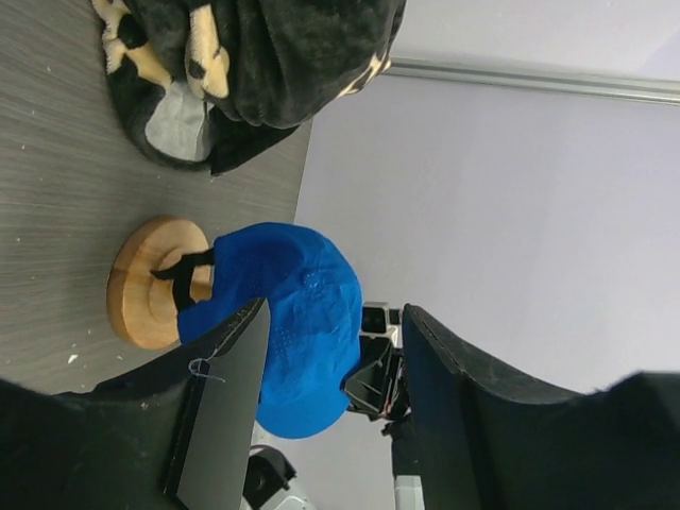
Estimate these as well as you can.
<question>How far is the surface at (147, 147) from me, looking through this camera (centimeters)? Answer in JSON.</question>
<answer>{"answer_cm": 41.3}</answer>
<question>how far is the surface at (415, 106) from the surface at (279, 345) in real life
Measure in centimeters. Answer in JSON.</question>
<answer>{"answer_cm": 67.0}</answer>
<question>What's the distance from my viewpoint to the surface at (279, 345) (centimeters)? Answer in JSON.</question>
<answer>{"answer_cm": 35.5}</answer>
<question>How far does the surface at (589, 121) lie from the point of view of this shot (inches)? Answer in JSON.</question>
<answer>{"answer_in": 30.9}</answer>
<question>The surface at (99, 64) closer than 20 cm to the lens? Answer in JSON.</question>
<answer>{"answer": false}</answer>
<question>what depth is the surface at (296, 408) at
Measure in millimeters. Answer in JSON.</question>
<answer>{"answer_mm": 392}</answer>
